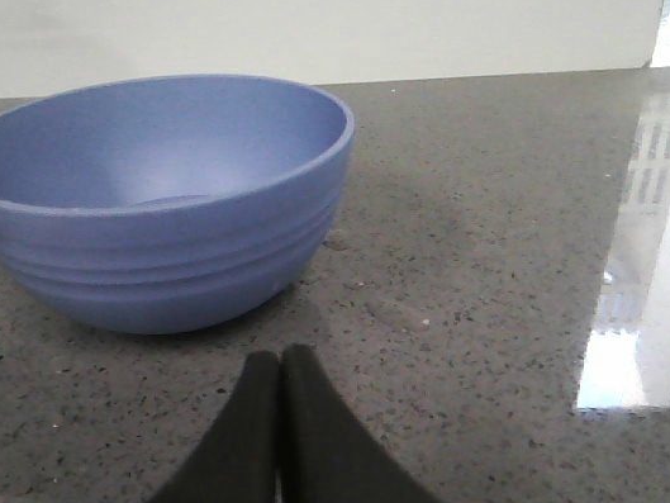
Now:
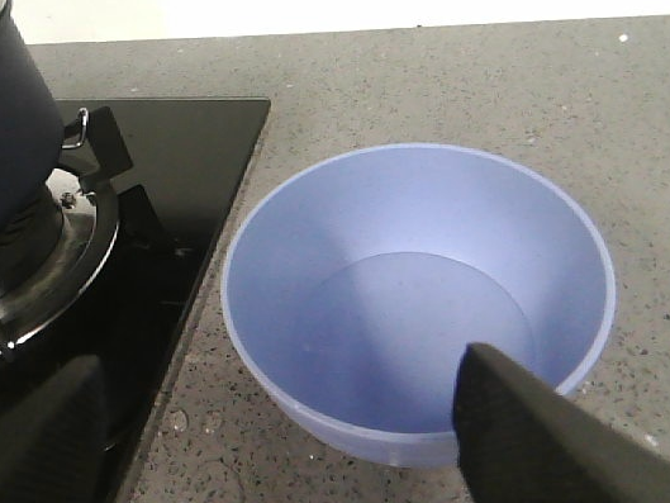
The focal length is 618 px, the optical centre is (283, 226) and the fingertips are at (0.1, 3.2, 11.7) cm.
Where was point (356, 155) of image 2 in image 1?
[124, 83]
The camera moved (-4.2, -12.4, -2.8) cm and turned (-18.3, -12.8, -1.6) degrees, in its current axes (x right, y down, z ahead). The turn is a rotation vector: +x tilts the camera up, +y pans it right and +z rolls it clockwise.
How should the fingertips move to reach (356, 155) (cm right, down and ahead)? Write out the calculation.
Same point in image 1: (124, 83)
Lens distortion: small
Corrected for the turn = (124, 83) rotated by (18.3, 12.8, 1.6) degrees = (262, -145)
Shift in y = -145 - 155 = -300 px
Pixels from centre = -145 - 226 = -371 px
Depth = (focal length × move down - pixels from centre × move ahead) / shift = (618 × (-12.4) - (-371) × (-2.8)) / (-300) = (-7663.2 - 1038.8) / (-300) = -8702 / (-300) = 29.0 cm
Right of the camera = (x - centre x) × depth / focal length = (356 - 283) × 29.0 / 618 = 3.4 cm
Down from the camera = (y - centre y) × depth / focal length = (155 - 226) × 29.0 / 618 = -3.3 cm
From the fingertips = (right, down, depth) - fingertips = (3.4, -3.3, 29.0) - (0.1, 3.2, 11.7) = (3.3, -6.5, 17.3) cm
Between the fingers? no
